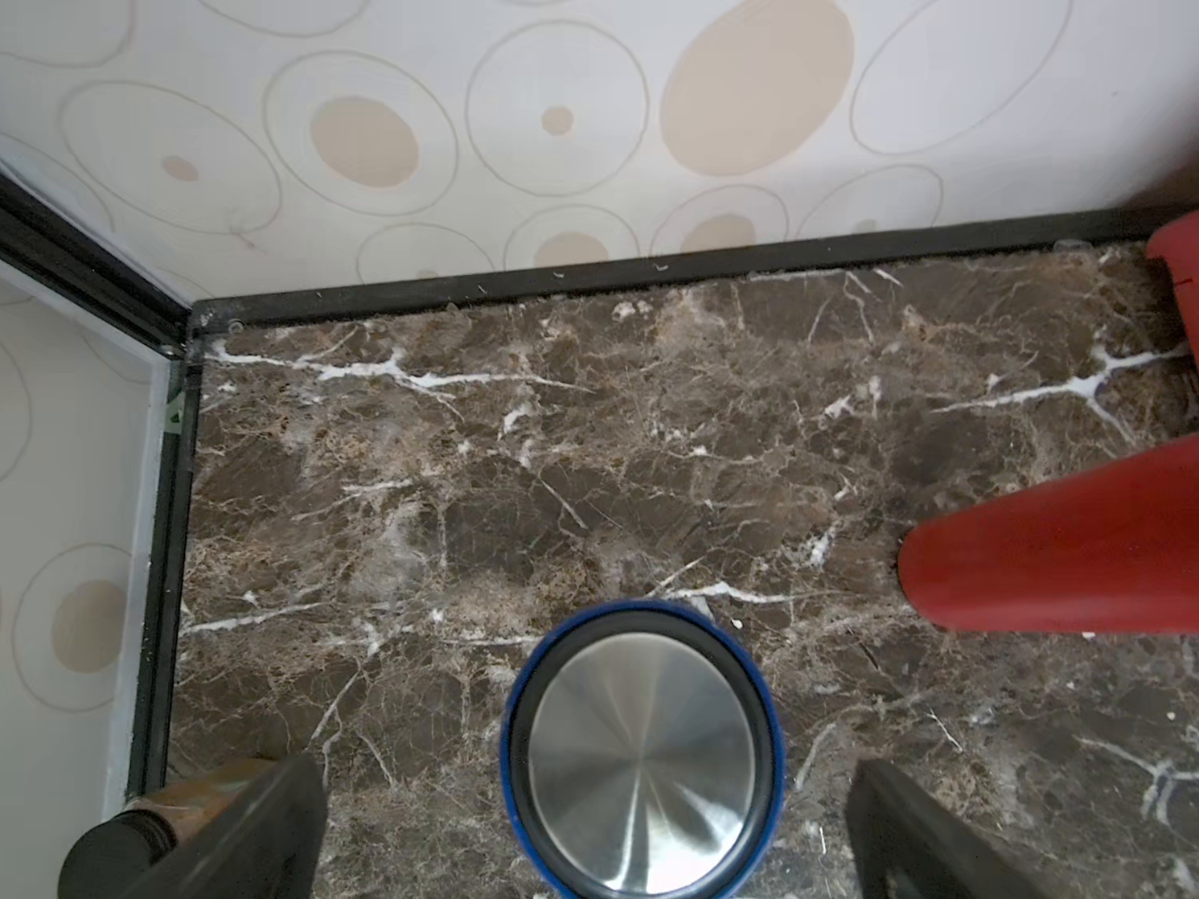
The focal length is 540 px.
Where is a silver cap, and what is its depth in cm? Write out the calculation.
Position in the image: (640, 761)
Endpoints: (535, 801), (748, 726)
Apparent size = sqrt((748 - 535)^2 + (801 - 726)^2) = 226 px
Actual size: about 5.0 cm
Distance = focal length * actual size / apparent size = 540 * 5.0 / 226 = 11.9 cm
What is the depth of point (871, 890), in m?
0.088
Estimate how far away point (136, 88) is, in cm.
27.1
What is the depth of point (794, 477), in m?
0.353
